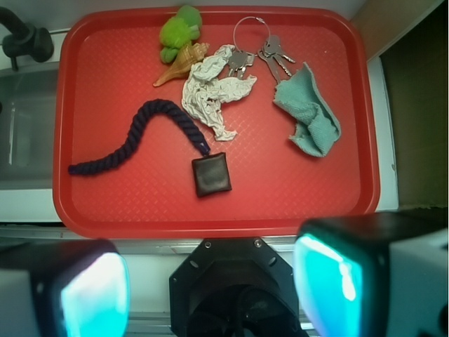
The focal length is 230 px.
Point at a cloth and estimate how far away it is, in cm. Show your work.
Pixel: (205, 91)
Opposite edges: (188, 79), (241, 98)
Apparent size = √((241 - 188)² + (98 - 79)²) = 56 px
Real size ≈ 7.0 cm
Distance from the camera = focal length × real size / apparent size = 230 × 7.0 / 56 = 28.8 cm
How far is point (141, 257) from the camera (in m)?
0.285
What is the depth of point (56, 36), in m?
0.308
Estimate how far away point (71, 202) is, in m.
0.283
